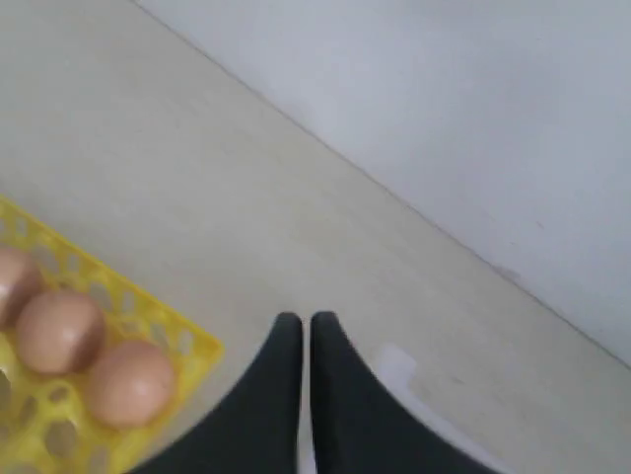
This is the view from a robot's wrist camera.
What's the camera's distance to the spot at pixel [428, 50]?
Answer: 38.2 cm
Between the spot at pixel [404, 210] and the spot at pixel [447, 439], which is further from where the shot was taken?
Answer: the spot at pixel [404, 210]
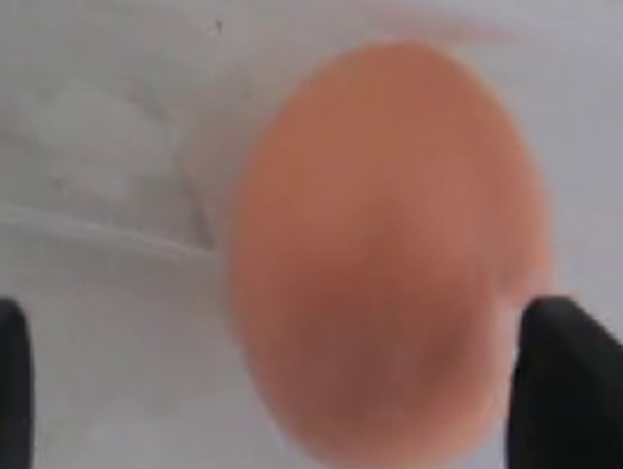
What's the camera's distance to the spot at pixel [201, 166]?
Answer: 17.4 cm
Between the spot at pixel [387, 435] and the spot at pixel [74, 378], which is further from where the shot was taken?
Answer: the spot at pixel [74, 378]
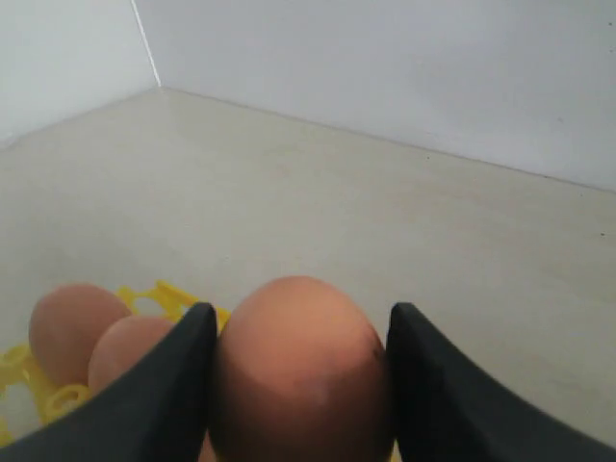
What's the camera's distance to the spot at pixel [60, 366]?
Answer: 19.7 cm
Between the spot at pixel [54, 314] and the spot at pixel [224, 218], which is further from where the shot was taken?
Answer: the spot at pixel [224, 218]
